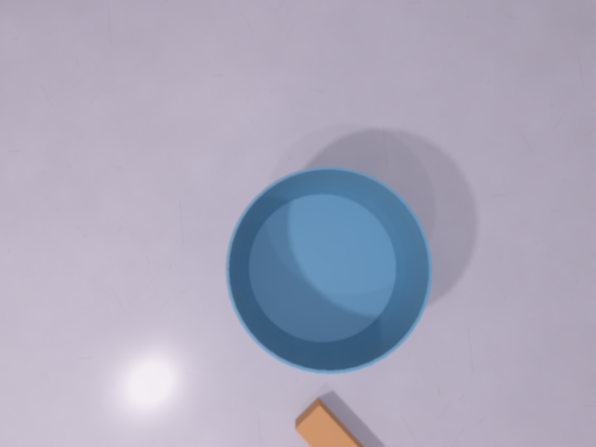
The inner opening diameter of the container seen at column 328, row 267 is 129 millimetres.
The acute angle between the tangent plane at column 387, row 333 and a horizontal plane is 87 deg.
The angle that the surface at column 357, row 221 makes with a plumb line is 90 deg.
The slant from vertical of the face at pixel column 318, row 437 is 90 deg.
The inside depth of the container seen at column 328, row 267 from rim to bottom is 68 millimetres.
